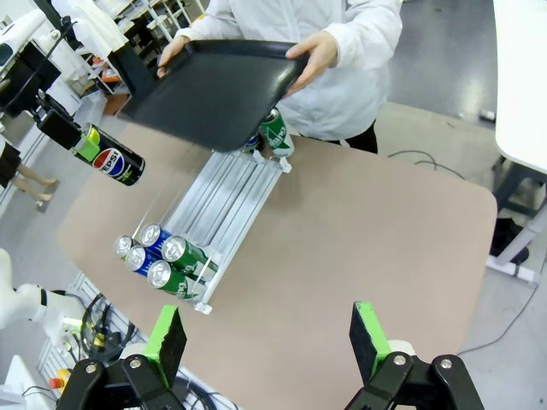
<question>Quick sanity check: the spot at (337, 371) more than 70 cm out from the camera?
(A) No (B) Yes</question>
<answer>(A)</answer>
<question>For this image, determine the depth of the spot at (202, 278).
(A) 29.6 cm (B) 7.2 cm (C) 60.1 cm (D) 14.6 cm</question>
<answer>(C)</answer>
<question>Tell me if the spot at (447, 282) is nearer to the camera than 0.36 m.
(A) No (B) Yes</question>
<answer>(A)</answer>
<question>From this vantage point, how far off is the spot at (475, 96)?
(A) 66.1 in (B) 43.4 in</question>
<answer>(A)</answer>
